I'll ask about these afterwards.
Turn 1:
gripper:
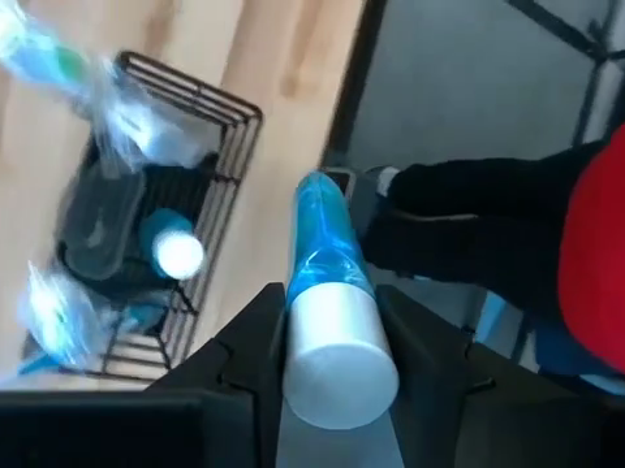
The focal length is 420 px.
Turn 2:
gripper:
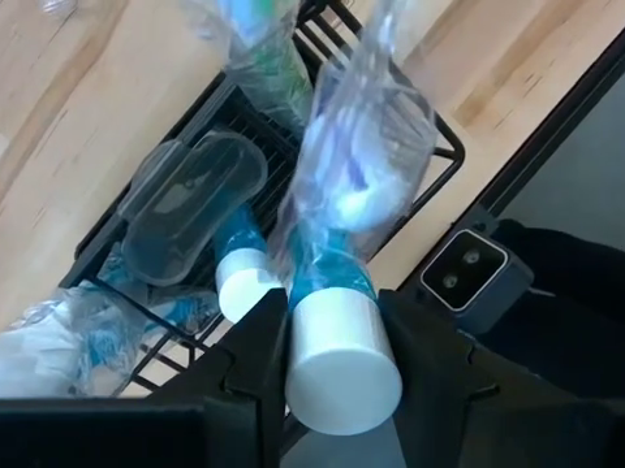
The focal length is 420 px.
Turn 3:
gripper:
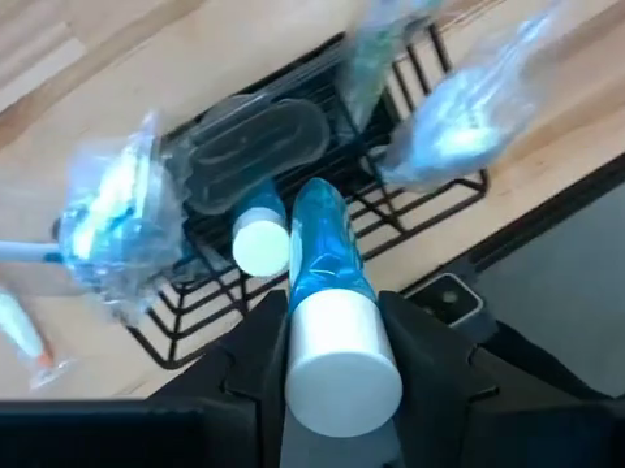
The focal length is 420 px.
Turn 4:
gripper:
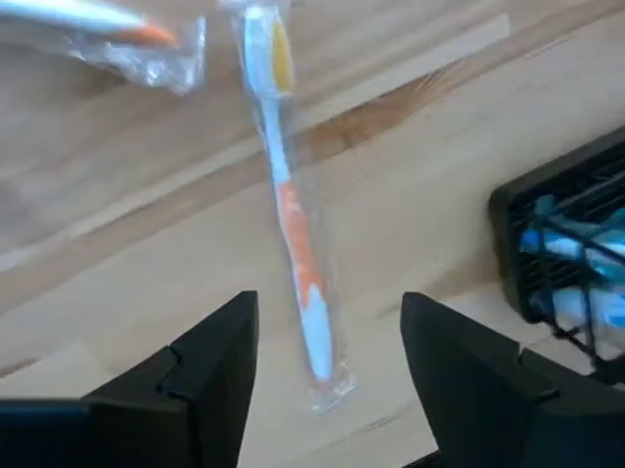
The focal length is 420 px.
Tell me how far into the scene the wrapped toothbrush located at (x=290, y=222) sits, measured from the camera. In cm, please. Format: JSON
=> {"estimate_cm": 18.6}
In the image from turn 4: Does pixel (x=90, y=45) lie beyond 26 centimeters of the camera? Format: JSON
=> {"estimate": false}
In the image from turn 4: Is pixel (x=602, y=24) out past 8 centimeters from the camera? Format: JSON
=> {"estimate": true}
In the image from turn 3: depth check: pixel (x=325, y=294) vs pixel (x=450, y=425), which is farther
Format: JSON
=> {"estimate": "pixel (x=325, y=294)"}
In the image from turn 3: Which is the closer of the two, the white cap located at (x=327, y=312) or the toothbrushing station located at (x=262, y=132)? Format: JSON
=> {"estimate": "white cap"}
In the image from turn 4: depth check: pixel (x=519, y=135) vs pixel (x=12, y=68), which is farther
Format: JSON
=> {"estimate": "pixel (x=519, y=135)"}
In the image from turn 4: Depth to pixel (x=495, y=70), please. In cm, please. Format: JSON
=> {"estimate_cm": 18.4}
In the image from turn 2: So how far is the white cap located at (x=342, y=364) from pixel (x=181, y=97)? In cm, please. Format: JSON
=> {"estimate_cm": 17.8}
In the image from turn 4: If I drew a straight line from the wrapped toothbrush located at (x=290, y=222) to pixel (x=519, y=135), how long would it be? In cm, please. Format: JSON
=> {"estimate_cm": 11.3}
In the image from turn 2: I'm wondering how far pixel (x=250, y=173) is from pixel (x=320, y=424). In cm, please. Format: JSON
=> {"estimate_cm": 8.7}
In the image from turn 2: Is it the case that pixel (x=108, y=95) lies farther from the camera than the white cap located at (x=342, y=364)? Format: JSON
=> {"estimate": true}
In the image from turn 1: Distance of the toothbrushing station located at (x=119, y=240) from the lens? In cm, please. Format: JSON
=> {"estimate_cm": 20.7}
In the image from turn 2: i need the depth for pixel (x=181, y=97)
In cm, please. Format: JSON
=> {"estimate_cm": 21.1}
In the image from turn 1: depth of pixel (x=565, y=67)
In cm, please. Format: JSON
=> {"estimate_cm": 173.9}
